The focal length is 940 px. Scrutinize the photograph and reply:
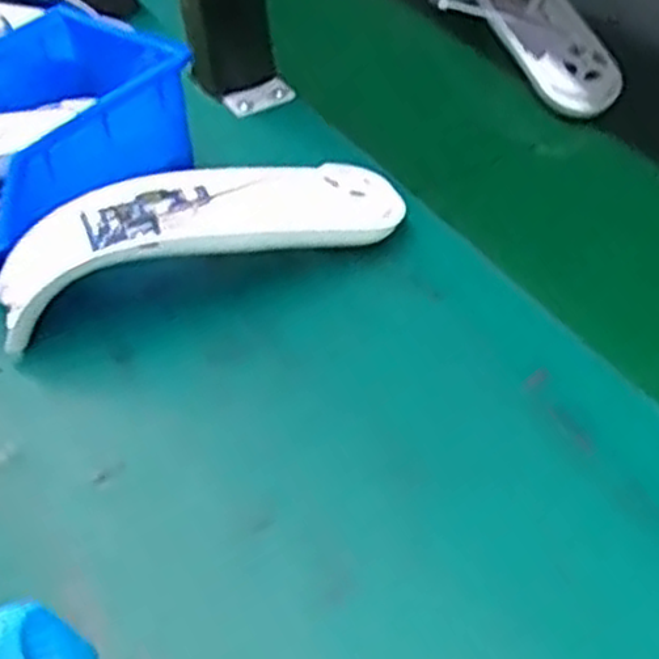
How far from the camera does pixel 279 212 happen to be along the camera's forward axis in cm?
44.7

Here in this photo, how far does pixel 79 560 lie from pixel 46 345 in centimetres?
11.5

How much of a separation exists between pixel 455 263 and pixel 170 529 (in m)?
0.19

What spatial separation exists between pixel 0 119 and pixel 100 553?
26.3 cm

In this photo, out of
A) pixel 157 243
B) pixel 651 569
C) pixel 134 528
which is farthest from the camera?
pixel 157 243

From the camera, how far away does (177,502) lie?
38.2 cm

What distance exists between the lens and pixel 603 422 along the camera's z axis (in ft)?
1.26

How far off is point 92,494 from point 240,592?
0.266 feet

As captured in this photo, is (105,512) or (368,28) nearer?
(105,512)

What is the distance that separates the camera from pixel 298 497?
376mm

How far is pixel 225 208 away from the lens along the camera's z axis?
1.467 ft

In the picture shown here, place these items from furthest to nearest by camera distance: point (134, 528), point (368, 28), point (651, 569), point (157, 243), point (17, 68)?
point (368, 28), point (17, 68), point (157, 243), point (134, 528), point (651, 569)

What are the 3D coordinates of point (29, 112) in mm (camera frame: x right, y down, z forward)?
(-160, -116, 518)

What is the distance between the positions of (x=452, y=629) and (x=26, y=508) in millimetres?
177

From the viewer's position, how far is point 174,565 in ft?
1.19

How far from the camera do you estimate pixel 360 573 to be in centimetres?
35.1

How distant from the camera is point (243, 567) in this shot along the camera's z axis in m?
0.36

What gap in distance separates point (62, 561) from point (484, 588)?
0.16m

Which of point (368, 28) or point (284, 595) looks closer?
point (284, 595)

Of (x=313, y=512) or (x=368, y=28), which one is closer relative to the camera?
(x=313, y=512)

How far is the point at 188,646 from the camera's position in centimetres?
33.5

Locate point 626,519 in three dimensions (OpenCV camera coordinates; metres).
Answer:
(0.114, 0.073, 0.355)

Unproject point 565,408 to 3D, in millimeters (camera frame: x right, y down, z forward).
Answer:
(100, 33, 394)
